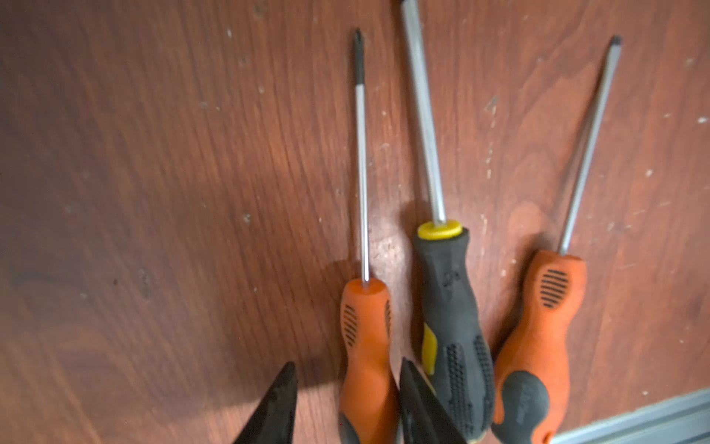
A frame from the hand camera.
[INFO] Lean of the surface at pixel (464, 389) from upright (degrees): 71
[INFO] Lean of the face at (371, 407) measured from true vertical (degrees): 69
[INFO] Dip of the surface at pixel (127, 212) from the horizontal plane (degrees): 0
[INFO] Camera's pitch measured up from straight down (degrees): 19
